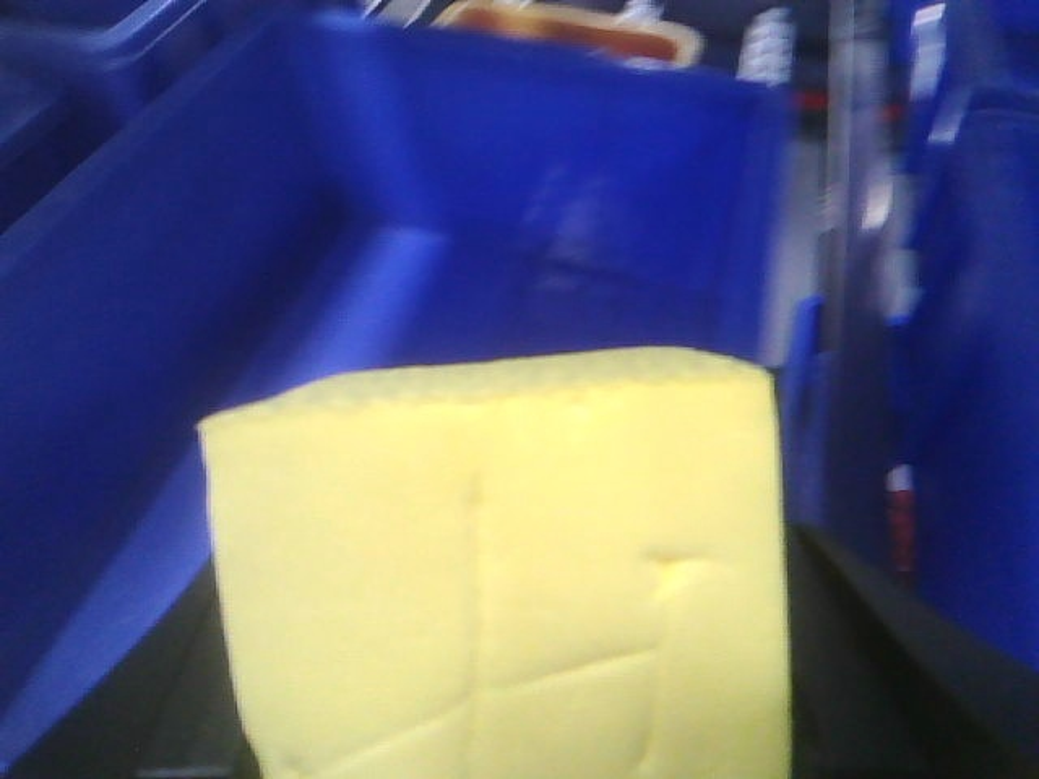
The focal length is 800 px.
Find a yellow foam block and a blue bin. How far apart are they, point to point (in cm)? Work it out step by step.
Yellow foam block: at (504, 568), depth: about 8.3 cm
Blue bin: at (351, 195), depth: about 64.2 cm
Offset across the image: about 20.4 cm
Depth offset = 64.2 - 8.3 = 55.9 cm
Straight-line distance = sqrt(offset across the image^2 + depth offset^2) = sqrt(20.4^2 + 55.9^2) = 59.5 cm
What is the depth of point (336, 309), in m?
0.589
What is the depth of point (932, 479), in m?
0.409
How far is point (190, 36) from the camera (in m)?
0.539
